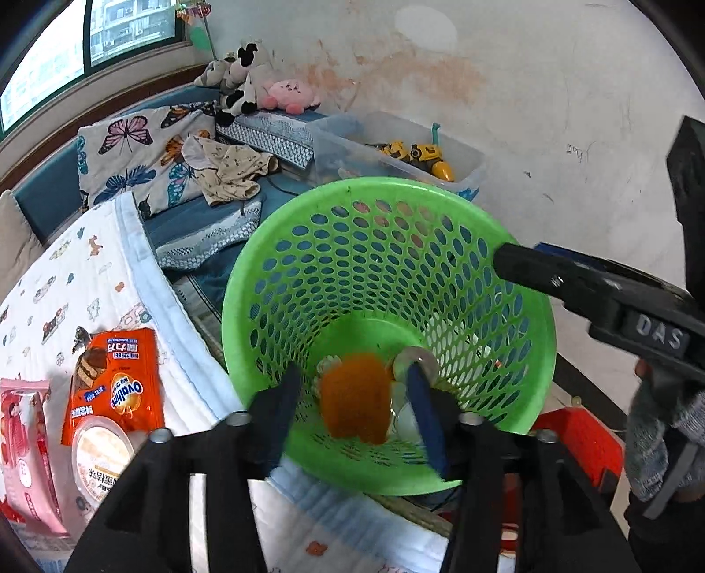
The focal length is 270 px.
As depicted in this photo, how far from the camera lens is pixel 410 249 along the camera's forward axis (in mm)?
315

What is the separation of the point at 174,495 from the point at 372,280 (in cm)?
34.5

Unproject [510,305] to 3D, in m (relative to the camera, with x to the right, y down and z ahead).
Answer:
(0.154, 0.005, 0.231)

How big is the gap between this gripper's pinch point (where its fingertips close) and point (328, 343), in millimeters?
285

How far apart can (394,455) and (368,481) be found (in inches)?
2.19

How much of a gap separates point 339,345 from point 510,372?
26.5 cm

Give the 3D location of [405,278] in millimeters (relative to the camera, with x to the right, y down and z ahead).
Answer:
(72, -28, 357)

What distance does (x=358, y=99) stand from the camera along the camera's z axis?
745 millimetres

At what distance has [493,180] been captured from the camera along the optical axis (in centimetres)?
66.3

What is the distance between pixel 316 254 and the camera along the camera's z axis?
0.949ft

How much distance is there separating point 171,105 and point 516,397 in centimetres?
127.2

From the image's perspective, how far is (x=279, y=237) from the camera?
0.230 m

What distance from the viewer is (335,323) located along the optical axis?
42.3 centimetres

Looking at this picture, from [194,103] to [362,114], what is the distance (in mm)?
693

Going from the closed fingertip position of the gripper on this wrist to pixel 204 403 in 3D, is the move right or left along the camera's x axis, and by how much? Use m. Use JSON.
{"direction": "left", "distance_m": 0.102}

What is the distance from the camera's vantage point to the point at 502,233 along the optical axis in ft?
0.749

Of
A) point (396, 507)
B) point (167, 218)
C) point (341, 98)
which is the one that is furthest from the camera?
point (341, 98)

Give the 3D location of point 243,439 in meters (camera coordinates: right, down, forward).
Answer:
(-0.031, 0.040, 0.066)

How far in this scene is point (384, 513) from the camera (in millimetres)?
130

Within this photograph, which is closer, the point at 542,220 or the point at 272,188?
the point at 542,220

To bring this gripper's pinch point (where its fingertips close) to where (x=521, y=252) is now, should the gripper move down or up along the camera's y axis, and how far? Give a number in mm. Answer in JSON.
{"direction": "up", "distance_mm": 57}

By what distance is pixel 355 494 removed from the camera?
13.6 cm

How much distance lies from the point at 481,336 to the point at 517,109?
25.25 inches

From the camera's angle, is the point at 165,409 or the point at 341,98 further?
the point at 341,98

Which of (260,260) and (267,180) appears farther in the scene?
(267,180)

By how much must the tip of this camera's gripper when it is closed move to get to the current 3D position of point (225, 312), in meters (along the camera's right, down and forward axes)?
(-0.089, -0.026, 0.047)

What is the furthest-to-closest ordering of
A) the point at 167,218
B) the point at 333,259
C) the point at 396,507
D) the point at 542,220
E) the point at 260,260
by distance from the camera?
1. the point at 167,218
2. the point at 542,220
3. the point at 333,259
4. the point at 260,260
5. the point at 396,507
